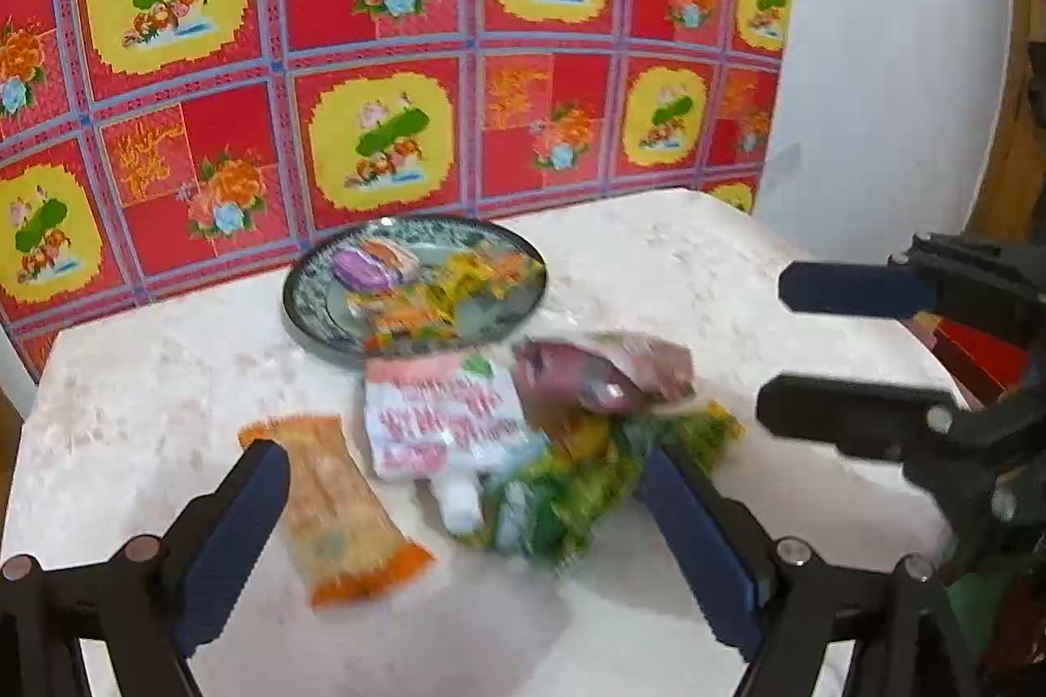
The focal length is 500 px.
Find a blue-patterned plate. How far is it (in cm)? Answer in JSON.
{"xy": [316, 307], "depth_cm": 31.3}
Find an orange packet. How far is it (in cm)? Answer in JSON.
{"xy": [353, 555], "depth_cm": 16.5}
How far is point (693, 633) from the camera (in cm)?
14.9
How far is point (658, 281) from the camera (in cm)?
34.5
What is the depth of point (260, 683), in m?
0.134
